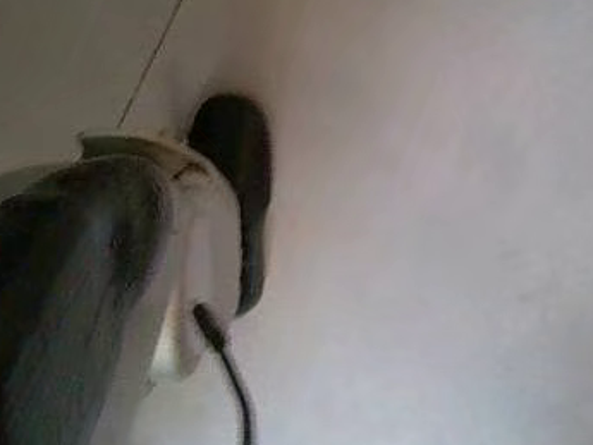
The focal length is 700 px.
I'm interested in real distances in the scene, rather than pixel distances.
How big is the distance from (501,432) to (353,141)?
0.318 metres

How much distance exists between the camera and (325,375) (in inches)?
26.36

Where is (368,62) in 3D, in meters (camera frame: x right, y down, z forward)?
(0.063, -0.139, 0.593)

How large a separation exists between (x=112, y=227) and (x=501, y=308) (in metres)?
0.615

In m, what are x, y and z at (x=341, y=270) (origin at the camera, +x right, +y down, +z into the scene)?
(0.042, 0.043, 0.643)

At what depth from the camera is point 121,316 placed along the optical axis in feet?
0.307

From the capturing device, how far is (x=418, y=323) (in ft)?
2.159

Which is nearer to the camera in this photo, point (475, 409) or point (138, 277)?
point (138, 277)

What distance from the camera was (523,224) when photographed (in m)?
0.634

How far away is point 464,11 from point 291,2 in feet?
0.493

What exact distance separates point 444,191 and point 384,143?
71 millimetres

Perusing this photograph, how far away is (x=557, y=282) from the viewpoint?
0.647 metres

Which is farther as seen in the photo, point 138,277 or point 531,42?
point 531,42

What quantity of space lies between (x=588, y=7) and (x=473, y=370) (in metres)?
0.348

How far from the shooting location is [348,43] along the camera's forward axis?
1.930ft

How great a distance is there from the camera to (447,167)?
0.619 meters

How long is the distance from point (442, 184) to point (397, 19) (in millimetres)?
153

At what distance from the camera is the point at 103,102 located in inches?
23.73

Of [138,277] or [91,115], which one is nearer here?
[138,277]

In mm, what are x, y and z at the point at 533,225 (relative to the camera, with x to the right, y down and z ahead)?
(218, 3, 634)

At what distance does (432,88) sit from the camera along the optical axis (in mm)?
599
